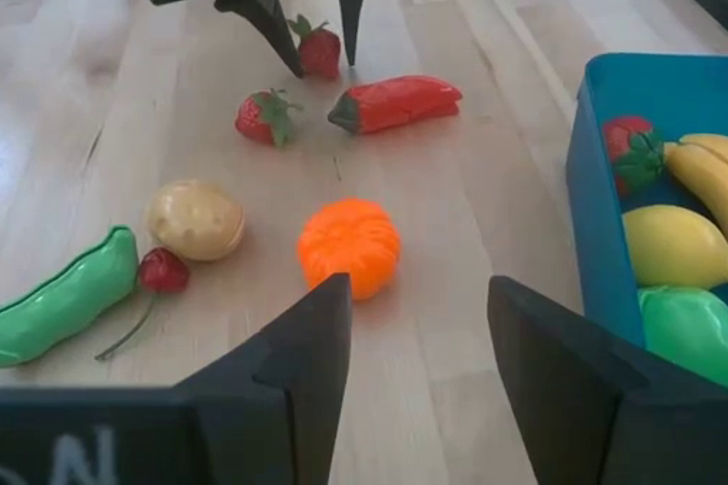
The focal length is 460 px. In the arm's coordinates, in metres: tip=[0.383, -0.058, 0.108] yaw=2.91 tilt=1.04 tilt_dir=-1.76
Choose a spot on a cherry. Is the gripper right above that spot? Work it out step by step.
Cherry: at (165, 270)
Going straight down, the gripper lands at: (417, 436)
Gap right in the picture ~ -0.126 m
Gap up in the picture ~ 0.075 m
Picture right, in the arm's axes = (cos(yaw), sin(yaw)) = (cos(2.91), sin(2.91)) = (-0.973, 0.230)
Picture up, in the arm's axes = (-sin(yaw), cos(yaw)) = (-0.230, -0.973)
Move = gap right * picture right + gap up * picture up = -0.126 * (-0.973, 0.230) + 0.075 * (-0.230, -0.973) = (0.105, -0.102) m
Target = tip + move = (0.383, -0.058) + (0.105, -0.102) = (0.488, -0.160) m
Length of the move = sqrt(0.105**2 + (-0.102)**2) = 0.146 m
Lined up (within 0.02 m)? 0.146 >= 0.02, so no
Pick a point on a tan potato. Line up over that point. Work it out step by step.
Tan potato: at (196, 219)
Going straight down, the gripper lands at: (417, 436)
Gap right in the picture ~ -0.109 m
Gap up in the picture ~ 0.096 m
Picture right, in the arm's axes = (cos(yaw), sin(yaw)) = (cos(2.91), sin(2.91)) = (-0.973, 0.230)
Picture up, in the arm's axes = (-sin(yaw), cos(yaw)) = (-0.230, -0.973)
Move = gap right * picture right + gap up * picture up = -0.109 * (-0.973, 0.230) + 0.096 * (-0.230, -0.973) = (0.084, -0.118) m
Target = tip + move = (0.383, -0.058) + (0.084, -0.118) = (0.467, -0.176) m
Length of the move = sqrt(0.084**2 + (-0.118)**2) = 0.145 m
Lined up already (within 0.02 m)? 0.145 >= 0.02, so no
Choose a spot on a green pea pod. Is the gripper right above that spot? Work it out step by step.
Green pea pod: at (41, 315)
Going straight down, the gripper lands at: (417, 436)
Gap right in the picture ~ -0.176 m
Gap up in the picture ~ 0.048 m
Picture right, in the arm's axes = (cos(yaw), sin(yaw)) = (cos(2.91), sin(2.91)) = (-0.973, 0.230)
Picture up, in the arm's axes = (-sin(yaw), cos(yaw)) = (-0.230, -0.973)
Move = gap right * picture right + gap up * picture up = -0.176 * (-0.973, 0.230) + 0.048 * (-0.230, -0.973) = (0.160, -0.087) m
Target = tip + move = (0.383, -0.058) + (0.160, -0.087) = (0.543, -0.145) m
Length of the move = sqrt(0.160**2 + (-0.087)**2) = 0.182 m
Lined up (within 0.02 m)? 0.182 >= 0.02, so no
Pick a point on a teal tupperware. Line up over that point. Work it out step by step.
Teal tupperware: at (593, 187)
Going straight down, the gripper lands at: (417, 436)
Gap right in the picture ~ 0.086 m
Gap up in the picture ~ 0.094 m
Picture right, in the arm's axes = (cos(yaw), sin(yaw)) = (cos(2.91), sin(2.91)) = (-0.973, 0.230)
Picture up, in the arm's axes = (-sin(yaw), cos(yaw)) = (-0.230, -0.973)
Move = gap right * picture right + gap up * picture up = 0.086 * (-0.973, 0.230) + 0.094 * (-0.230, -0.973) = (-0.105, -0.072) m
Target = tip + move = (0.383, -0.058) + (-0.105, -0.072) = (0.278, -0.130) m
Length of the move = sqrt((-0.105)**2 + (-0.072)**2) = 0.127 m
Lined up already (within 0.02 m)? 0.127 >= 0.02, so no
